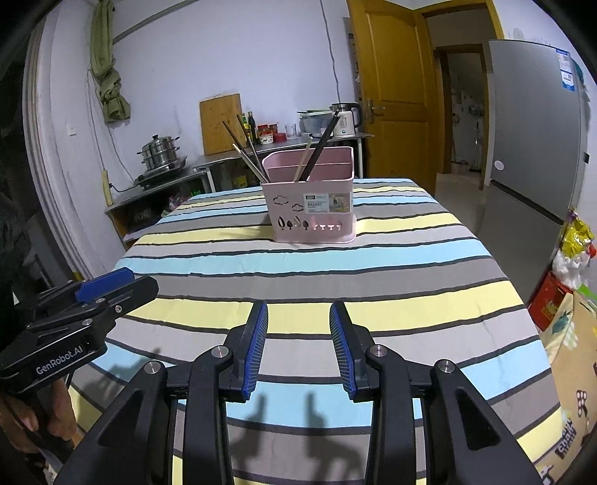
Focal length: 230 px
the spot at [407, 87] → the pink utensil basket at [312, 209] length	1.8m
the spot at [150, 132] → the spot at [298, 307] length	1.8m
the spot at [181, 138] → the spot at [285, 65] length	1.0m
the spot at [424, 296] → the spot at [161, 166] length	1.5m
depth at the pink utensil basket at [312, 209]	0.4m
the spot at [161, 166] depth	1.2m
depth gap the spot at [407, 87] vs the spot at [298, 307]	1.1m
